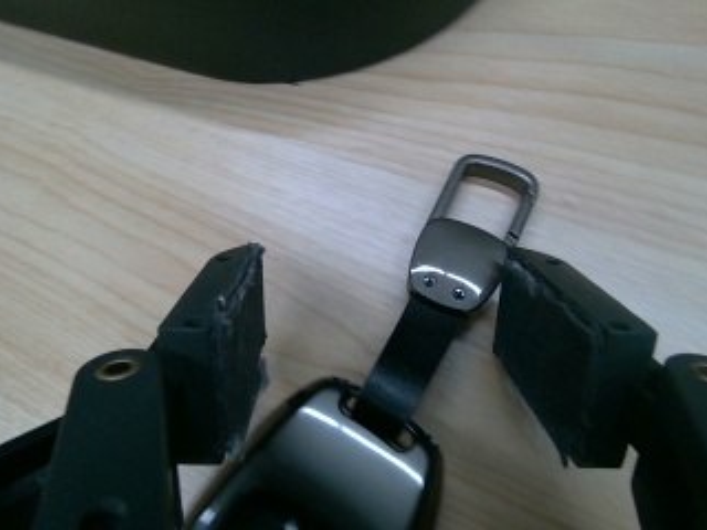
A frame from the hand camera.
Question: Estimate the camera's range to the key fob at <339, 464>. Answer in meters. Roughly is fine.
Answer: ~0.08m

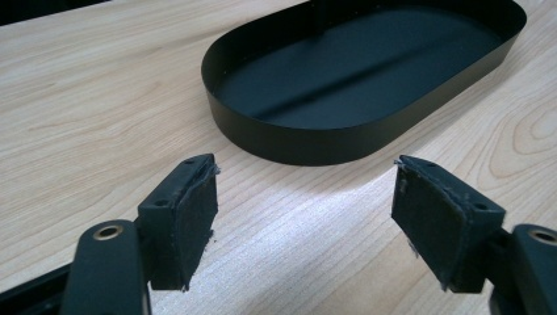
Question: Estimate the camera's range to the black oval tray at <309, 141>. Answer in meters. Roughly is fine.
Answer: ~0.16m

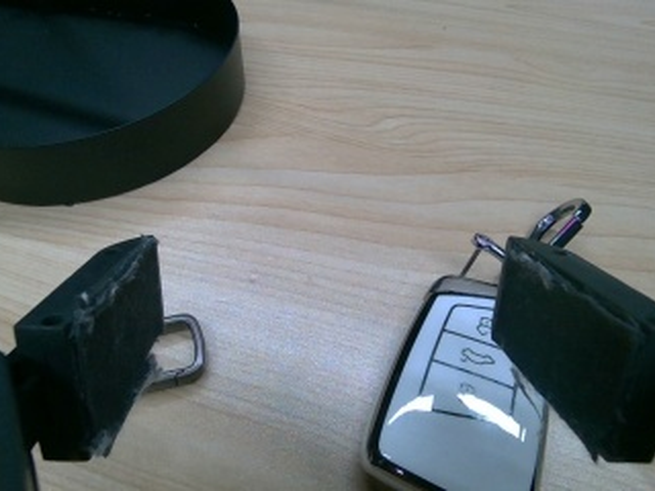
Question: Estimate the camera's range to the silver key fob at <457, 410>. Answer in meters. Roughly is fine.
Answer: ~0.11m

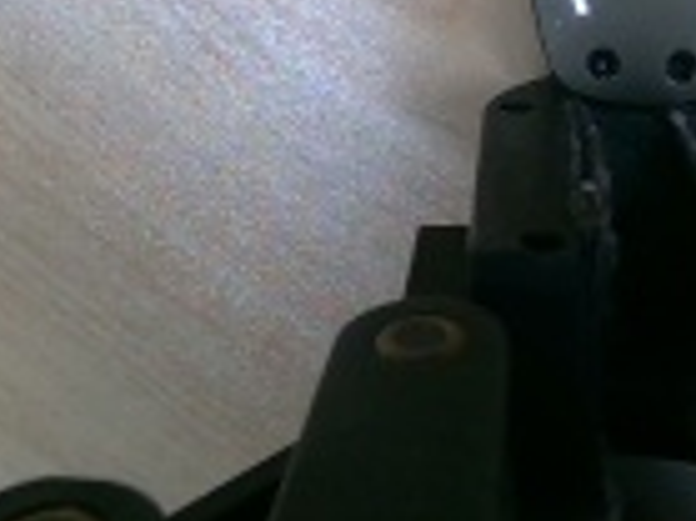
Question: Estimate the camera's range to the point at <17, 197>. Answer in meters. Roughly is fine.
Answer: ~0.12m

